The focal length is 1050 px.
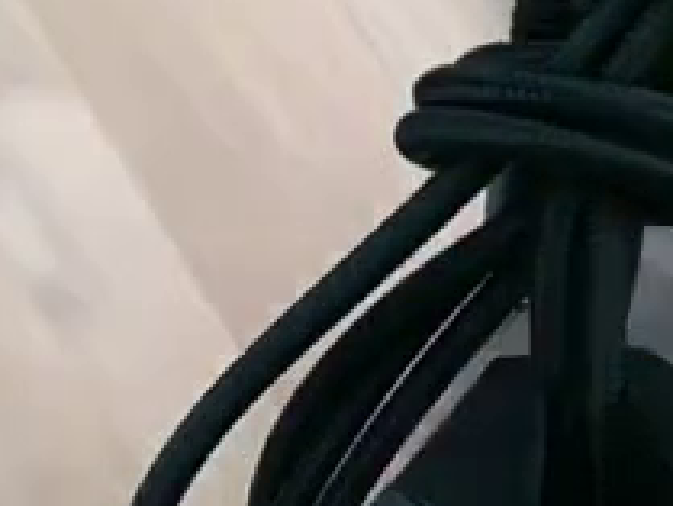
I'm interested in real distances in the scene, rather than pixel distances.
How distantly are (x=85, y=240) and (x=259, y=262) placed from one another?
55mm

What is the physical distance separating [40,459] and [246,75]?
138 mm

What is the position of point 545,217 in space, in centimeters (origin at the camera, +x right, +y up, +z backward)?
(2.0, 0.3, -9.8)

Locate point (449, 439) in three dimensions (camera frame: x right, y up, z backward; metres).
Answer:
(0.009, -0.015, -0.082)

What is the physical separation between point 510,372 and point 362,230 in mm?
251

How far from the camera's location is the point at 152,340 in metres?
0.338

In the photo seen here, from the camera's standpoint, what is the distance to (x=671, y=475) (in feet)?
0.243

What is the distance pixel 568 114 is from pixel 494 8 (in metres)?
0.280

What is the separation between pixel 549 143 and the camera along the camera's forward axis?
9.5cm

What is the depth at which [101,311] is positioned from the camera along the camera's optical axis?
33.8 cm

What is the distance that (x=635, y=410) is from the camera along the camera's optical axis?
87 mm

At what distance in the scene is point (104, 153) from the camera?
0.345 m

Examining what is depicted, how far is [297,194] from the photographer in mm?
348

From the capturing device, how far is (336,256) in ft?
1.137

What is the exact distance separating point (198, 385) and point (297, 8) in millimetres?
131

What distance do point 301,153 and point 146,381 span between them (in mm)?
89

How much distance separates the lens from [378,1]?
36.0cm

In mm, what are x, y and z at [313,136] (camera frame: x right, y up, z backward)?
(-6, 39, -351)
